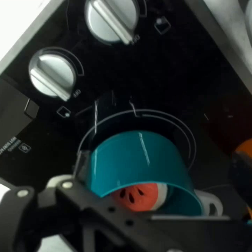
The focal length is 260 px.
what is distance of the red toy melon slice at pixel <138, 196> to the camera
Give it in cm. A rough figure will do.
~29 cm
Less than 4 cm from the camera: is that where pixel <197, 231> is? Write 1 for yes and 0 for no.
0
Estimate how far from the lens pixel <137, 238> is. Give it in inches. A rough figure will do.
~3 in
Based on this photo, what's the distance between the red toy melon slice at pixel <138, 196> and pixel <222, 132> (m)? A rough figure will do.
~0.12 m
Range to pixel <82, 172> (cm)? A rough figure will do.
~13 cm
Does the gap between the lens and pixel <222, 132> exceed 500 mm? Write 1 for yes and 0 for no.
0
